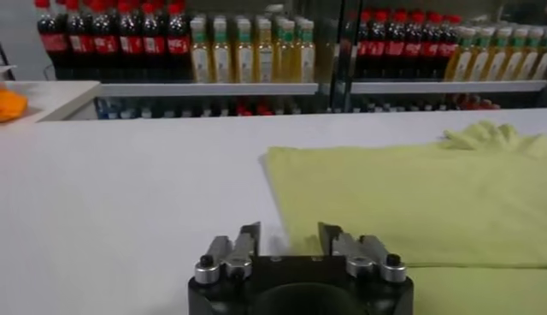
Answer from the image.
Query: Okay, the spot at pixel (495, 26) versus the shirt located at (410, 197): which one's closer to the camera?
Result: Going with the shirt located at (410, 197).
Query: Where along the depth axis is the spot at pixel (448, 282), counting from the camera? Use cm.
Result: It's 21 centimeters away.
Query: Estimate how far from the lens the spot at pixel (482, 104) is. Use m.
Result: Maybe 1.28 meters.
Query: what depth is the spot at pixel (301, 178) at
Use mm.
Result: The spot at pixel (301, 178) sits about 332 millimeters away.
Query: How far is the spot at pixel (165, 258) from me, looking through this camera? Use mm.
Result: 224 millimeters or so.
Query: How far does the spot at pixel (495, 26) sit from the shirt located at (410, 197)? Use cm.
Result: The distance is about 124 centimeters.
